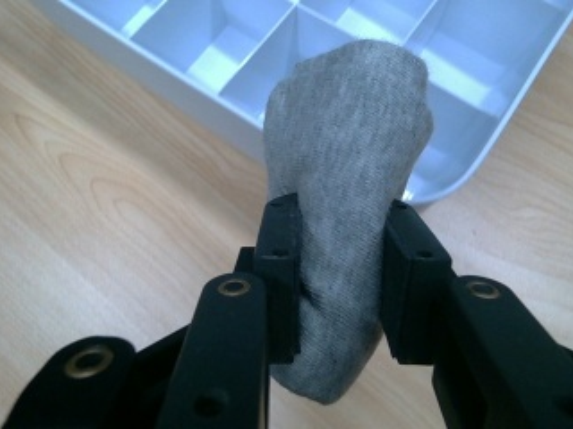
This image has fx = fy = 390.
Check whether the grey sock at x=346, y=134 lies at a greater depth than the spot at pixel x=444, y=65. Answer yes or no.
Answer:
No.
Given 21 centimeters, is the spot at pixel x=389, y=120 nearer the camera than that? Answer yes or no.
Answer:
Yes.
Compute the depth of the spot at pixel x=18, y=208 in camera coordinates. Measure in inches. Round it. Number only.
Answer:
10
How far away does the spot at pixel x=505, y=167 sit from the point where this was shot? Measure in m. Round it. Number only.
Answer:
0.24
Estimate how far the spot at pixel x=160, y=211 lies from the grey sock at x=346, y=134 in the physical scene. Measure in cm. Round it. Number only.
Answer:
19
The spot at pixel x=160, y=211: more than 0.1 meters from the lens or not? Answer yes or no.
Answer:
Yes.
